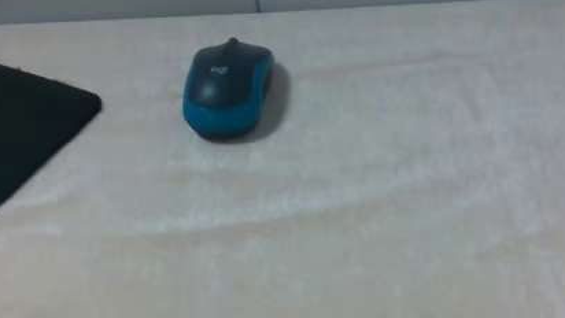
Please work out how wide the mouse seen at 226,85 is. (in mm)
55

